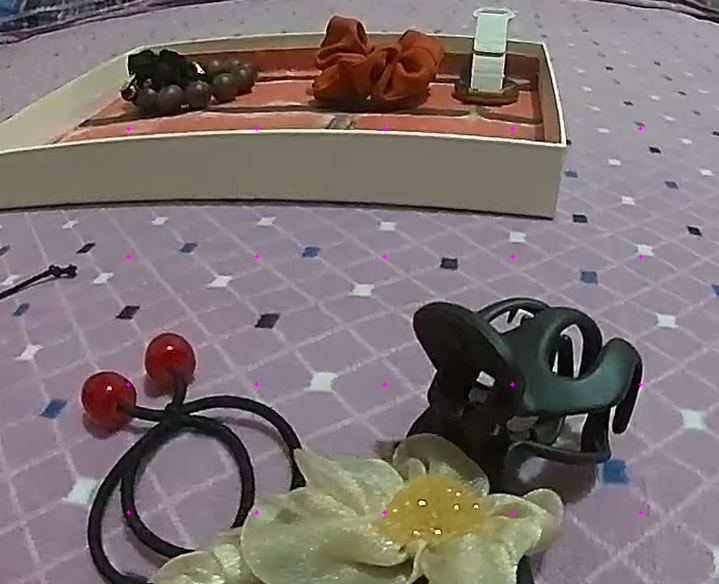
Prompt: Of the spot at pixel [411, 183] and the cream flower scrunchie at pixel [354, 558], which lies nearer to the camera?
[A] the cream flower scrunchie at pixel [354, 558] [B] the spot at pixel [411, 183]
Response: A

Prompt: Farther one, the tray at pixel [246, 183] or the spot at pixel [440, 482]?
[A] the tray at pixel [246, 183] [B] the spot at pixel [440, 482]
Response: A

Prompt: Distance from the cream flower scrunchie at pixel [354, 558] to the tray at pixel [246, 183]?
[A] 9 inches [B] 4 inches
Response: A

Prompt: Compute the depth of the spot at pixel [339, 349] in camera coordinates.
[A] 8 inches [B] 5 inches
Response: A

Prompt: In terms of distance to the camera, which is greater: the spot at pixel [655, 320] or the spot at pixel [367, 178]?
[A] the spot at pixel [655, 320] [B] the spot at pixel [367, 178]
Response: B

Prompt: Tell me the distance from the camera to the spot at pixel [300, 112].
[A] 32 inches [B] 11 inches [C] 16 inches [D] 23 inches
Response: C

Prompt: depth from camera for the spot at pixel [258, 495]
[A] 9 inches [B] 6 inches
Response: B

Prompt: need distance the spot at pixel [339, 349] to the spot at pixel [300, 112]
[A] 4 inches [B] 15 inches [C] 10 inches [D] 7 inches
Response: C

